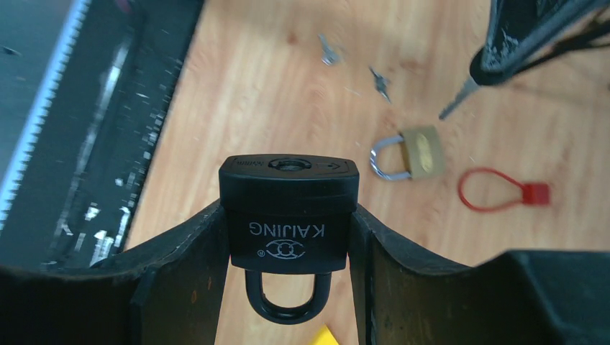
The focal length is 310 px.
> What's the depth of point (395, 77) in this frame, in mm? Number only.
429
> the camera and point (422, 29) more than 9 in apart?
yes
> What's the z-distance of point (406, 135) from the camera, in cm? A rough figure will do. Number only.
41
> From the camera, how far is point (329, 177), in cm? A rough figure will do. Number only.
12
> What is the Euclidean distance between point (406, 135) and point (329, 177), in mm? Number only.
324
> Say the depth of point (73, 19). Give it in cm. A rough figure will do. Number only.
35
